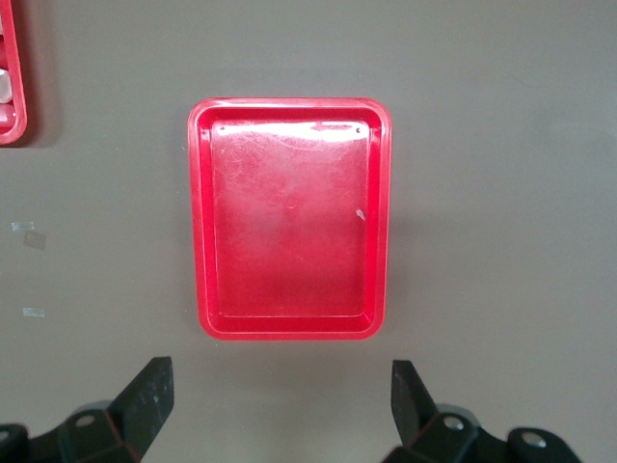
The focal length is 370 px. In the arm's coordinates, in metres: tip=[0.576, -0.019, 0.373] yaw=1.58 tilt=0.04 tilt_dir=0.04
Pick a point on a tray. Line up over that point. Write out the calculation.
Tray: pixel (290, 173)
Going straight down, the gripper lands at: (300, 233)
Gap right in the image ≈ -0.012 m
Gap up in the image ≈ 0.086 m
Image right, in the arm's axes = (cos(yaw), sin(yaw)) = (cos(1.58), sin(1.58)) = (-0.009, 1.000)
Image up, in the arm's axes = (-sin(yaw), cos(yaw)) = (-1.000, -0.009)
Move = gap right × image right + gap up × image up = -0.012 × (-0.009, 1.000) + 0.086 × (-1.000, -0.009) = (-0.086, -0.013) m
Target = tip + move = (0.576, -0.019) + (-0.086, -0.013) = (0.490, -0.032) m
Length of the move = √((-0.086)² + (-0.013)²) = 0.087 m
Lined up before moving (within 0.02 m)? 0.087 ≥ 0.02, so no
